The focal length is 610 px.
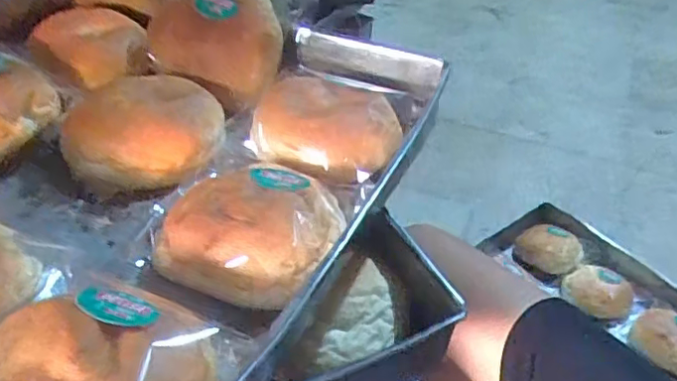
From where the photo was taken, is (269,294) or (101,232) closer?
(269,294)

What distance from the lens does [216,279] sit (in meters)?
0.345

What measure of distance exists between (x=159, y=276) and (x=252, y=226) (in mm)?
65

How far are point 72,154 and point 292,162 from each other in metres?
0.154

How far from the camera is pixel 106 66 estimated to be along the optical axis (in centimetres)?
48.6

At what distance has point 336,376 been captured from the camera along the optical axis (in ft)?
1.091

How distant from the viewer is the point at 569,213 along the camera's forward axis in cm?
112.9

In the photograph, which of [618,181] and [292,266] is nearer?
[292,266]

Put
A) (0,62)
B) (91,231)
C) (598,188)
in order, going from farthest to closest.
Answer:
(598,188), (0,62), (91,231)

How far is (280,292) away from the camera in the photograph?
1.122 ft

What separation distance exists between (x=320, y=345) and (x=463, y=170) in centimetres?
100.2

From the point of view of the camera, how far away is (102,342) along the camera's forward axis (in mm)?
273

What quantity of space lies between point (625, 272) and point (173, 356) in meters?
0.987

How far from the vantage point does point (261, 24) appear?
0.476m

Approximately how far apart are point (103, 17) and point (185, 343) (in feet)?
1.165

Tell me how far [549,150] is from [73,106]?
1.142 m

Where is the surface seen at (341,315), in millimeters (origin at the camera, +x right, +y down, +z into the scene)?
(2, 79, 386)

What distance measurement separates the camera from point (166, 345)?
278 mm

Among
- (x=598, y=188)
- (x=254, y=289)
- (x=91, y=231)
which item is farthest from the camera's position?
(x=598, y=188)

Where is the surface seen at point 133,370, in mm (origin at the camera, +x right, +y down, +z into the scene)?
(-88, 77, 261)

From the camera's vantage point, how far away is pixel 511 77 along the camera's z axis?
1.542 meters

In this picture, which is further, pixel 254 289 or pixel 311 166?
pixel 311 166

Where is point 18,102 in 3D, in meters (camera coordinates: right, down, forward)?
(-0.224, -0.062, 0.428)
